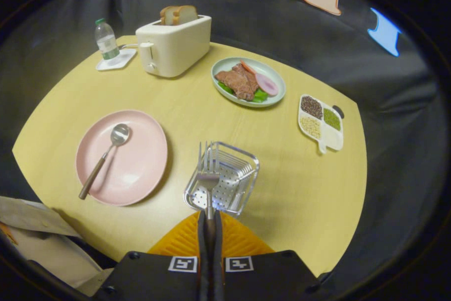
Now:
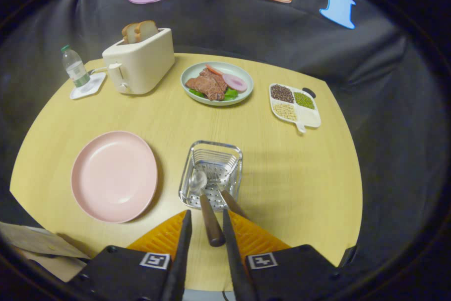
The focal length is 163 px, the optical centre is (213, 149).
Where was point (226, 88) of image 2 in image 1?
[257, 88]
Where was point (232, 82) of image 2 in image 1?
[264, 83]
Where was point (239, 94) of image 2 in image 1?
[268, 97]
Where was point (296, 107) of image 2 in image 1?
[322, 124]
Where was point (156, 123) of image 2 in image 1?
[177, 111]
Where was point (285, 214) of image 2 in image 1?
[280, 229]
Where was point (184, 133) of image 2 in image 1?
[203, 127]
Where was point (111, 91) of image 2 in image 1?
[138, 69]
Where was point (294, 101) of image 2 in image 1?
[322, 117]
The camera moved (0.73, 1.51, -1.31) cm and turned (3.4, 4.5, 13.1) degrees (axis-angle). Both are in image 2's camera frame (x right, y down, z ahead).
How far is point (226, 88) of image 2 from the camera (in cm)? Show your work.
Same point in image 1: (257, 88)
Lens distortion: too large to triangulate
Depth by eye ≈ 38.3 cm
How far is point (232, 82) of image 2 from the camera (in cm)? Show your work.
Same point in image 1: (264, 83)
Lens distortion: too large to triangulate
Depth by eye ≈ 40.8 cm
